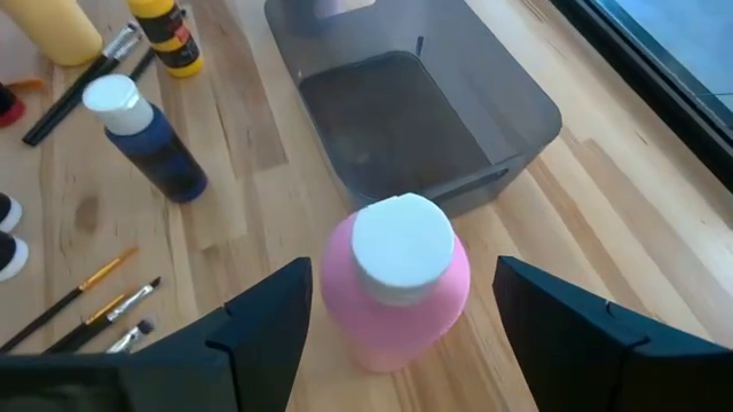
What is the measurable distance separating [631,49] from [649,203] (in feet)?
0.511

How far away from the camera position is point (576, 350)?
6.9 cm

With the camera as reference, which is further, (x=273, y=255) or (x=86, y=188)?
(x=86, y=188)

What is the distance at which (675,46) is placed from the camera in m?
1.638

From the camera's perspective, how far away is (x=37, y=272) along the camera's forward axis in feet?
0.832

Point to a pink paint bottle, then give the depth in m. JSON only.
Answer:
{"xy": [395, 300], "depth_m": 0.098}

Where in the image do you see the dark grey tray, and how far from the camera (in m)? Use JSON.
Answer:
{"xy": [521, 110], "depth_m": 0.252}

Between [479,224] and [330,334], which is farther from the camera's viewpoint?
[479,224]

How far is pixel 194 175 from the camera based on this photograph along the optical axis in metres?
0.267

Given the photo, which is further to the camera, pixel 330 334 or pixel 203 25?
pixel 203 25

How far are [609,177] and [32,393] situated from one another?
1.140ft

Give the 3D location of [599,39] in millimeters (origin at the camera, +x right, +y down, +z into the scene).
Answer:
(222, -164, 364)

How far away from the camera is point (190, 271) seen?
0.842ft

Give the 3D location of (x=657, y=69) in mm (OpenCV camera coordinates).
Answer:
(254, -122, 330)

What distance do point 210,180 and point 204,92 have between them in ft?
0.311

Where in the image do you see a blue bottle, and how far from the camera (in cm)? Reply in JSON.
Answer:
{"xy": [155, 143], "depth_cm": 22.4}

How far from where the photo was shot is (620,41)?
0.347 meters

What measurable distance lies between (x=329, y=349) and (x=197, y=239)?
12.4cm

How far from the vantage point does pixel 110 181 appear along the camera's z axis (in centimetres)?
28.8

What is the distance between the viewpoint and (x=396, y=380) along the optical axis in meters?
0.228
